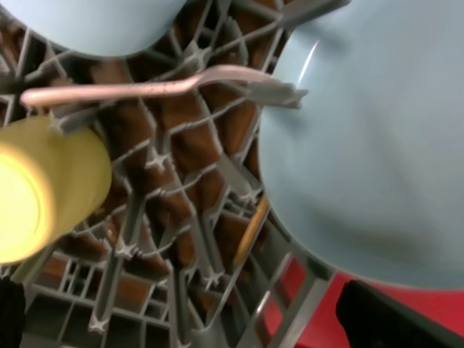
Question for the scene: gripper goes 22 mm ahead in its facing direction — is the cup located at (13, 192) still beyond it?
Yes.
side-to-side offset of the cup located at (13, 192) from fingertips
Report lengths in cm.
Lining my fingers up with the cup located at (13, 192) takes a sideways move of 7.1 cm left.
